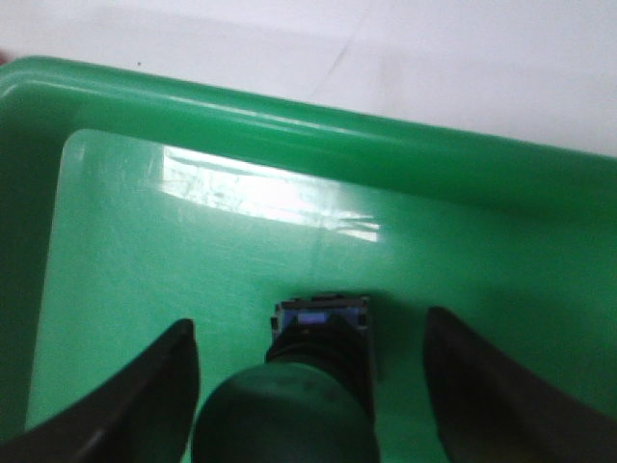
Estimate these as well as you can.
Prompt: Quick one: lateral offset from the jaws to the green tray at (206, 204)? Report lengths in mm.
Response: 40 mm to the left

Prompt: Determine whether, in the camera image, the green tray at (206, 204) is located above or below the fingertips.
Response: above

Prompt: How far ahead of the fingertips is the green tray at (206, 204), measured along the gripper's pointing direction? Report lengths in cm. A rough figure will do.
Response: ~7 cm

